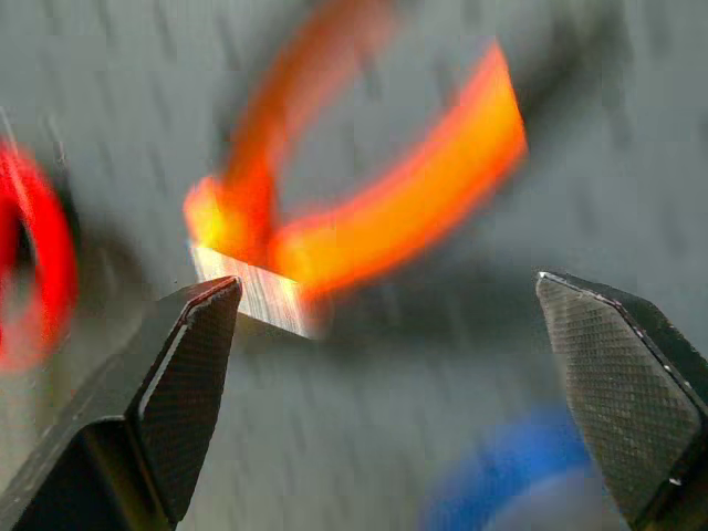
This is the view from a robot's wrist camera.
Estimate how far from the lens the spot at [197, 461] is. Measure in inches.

3.0in

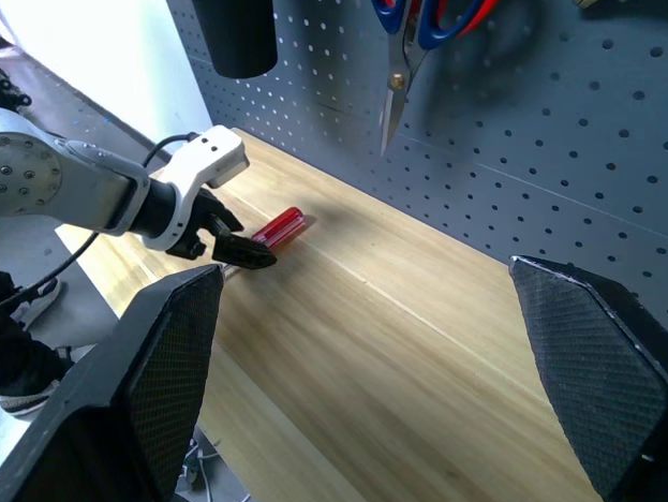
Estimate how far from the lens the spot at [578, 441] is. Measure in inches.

3.0in

